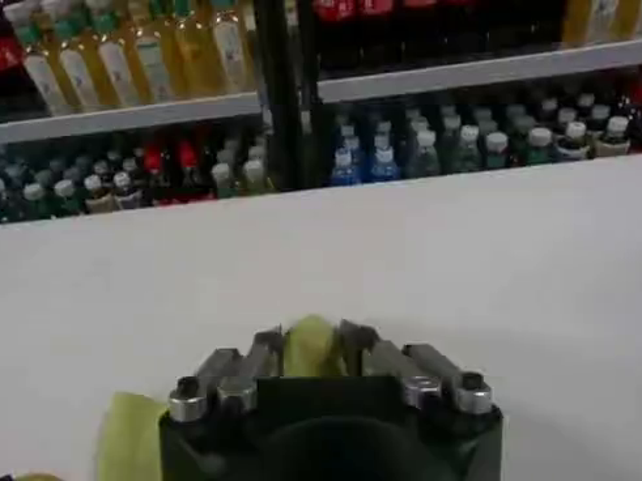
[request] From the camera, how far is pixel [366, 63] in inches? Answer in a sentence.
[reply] From where the picture was taken, pixel [366, 63] is about 29.7 inches away.
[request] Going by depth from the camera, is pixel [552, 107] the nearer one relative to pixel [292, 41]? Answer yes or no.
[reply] No
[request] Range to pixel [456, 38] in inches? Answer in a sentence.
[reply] The distance from the camera to pixel [456, 38] comes out to 28.8 inches.
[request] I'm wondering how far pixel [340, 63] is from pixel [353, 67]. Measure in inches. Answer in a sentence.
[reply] distance from pixel [353, 67] to pixel [340, 63] is roughly 0.9 inches
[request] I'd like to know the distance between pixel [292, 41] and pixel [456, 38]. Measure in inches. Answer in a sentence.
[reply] From pixel [292, 41] to pixel [456, 38] it is 10.9 inches.
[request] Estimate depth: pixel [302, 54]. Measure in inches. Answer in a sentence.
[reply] Pixel [302, 54] appears at a camera distance of 27.3 inches.
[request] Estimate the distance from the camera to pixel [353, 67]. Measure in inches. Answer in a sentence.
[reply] The distance between the lens and pixel [353, 67] is 29.8 inches.
